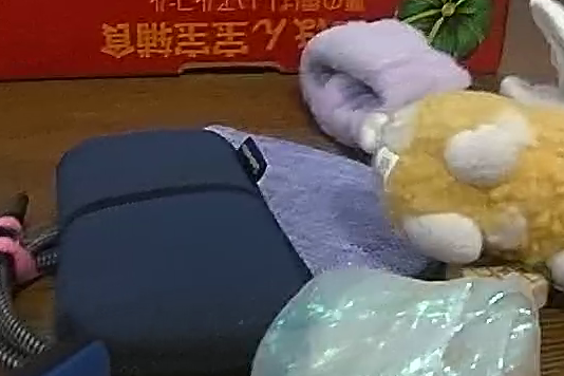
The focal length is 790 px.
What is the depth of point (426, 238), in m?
0.25
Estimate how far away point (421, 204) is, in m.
0.25
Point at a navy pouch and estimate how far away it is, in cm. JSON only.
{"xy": [166, 245], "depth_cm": 21.9}
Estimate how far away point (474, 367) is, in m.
0.17
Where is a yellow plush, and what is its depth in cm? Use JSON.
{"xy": [525, 187], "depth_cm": 24.7}
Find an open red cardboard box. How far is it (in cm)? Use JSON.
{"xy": [240, 18], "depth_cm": 43.4}
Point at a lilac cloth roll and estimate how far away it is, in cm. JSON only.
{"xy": [377, 76], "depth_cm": 34.2}
